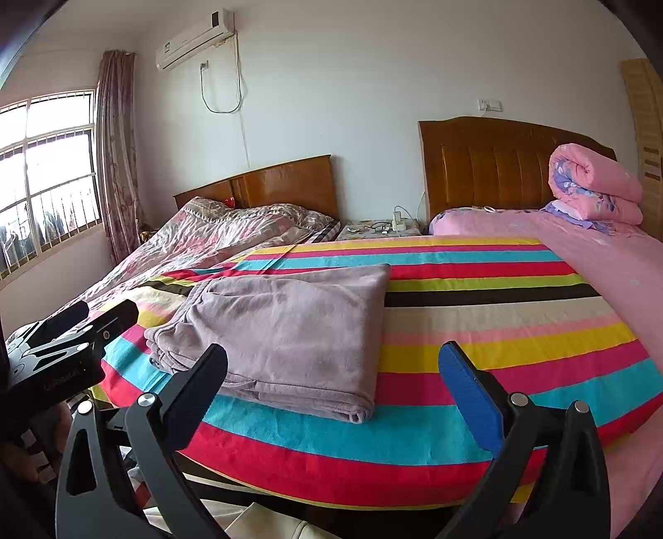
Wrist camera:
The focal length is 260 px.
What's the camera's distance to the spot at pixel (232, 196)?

I'd say 177.5 cm.

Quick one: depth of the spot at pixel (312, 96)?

The depth is 138.5 cm.

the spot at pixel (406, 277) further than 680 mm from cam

no

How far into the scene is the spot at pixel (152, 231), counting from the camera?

Close to 168.7 cm.

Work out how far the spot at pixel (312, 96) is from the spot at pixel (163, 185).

Just about 154.6 cm.

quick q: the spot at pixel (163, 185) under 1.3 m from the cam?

no

